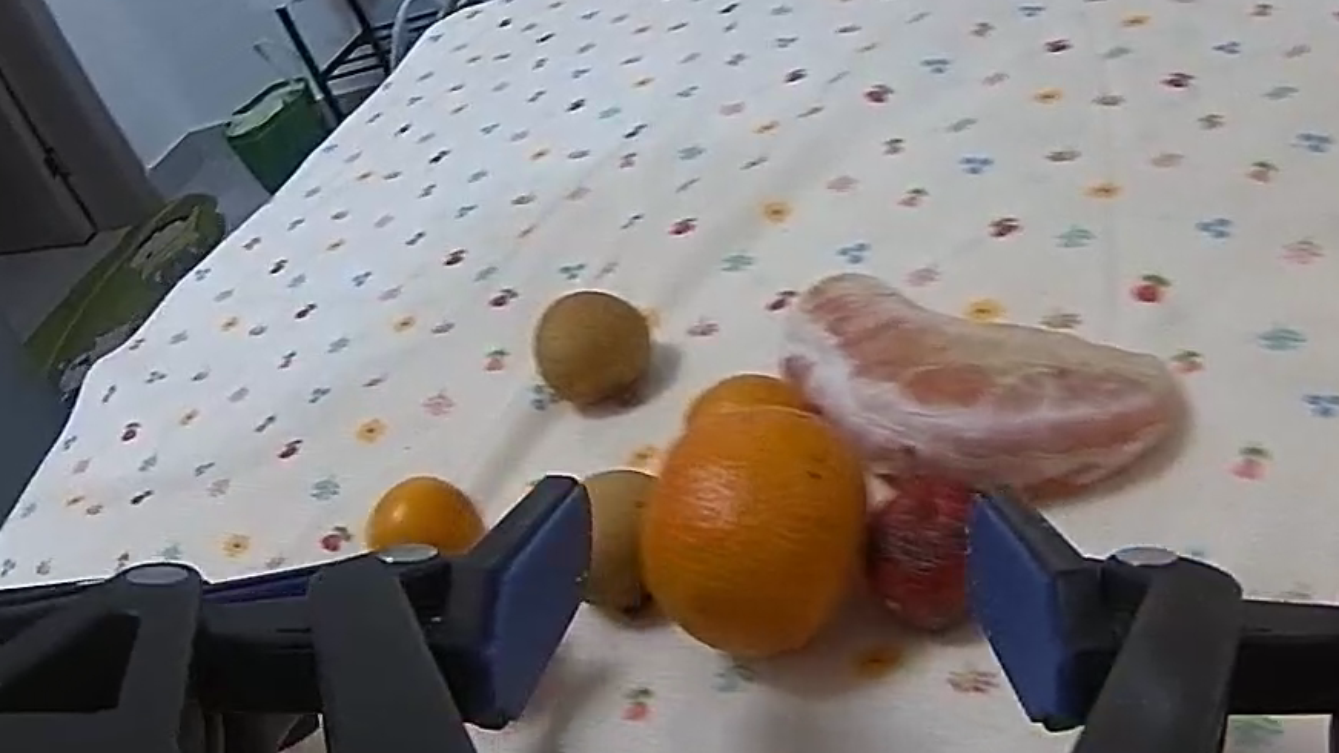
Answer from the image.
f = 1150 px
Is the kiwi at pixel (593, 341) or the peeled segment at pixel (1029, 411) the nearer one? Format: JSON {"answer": "peeled segment"}
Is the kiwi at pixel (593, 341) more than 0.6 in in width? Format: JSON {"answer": true}
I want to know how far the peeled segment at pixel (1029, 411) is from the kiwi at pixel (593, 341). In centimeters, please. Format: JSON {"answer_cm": 10.8}
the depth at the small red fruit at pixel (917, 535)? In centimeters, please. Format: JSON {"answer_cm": 18.5}
